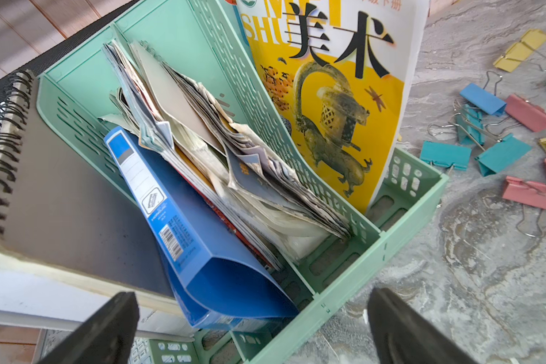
Prompt: Which direction of camera yaw, right or left, would take the green organizer near [177, 19] farther from the middle of the image? Return JSON.
Response: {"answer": "right"}

Prompt: If this photo were flipped vertically, which side would the pink clip near [535, 194] be on, left or right? Return JSON.
Response: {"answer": "right"}

Prompt: To slide the pink clip near [535, 194] to the horizontal centre of the photo, which way should it move, right or left? Return JSON.
Response: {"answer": "left"}

Prompt: Suppose a half-photo thumbnail must include the part of the green organizer near [177, 19]. Which half, left or right, should it show? Return JSON.
Response: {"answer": "left"}

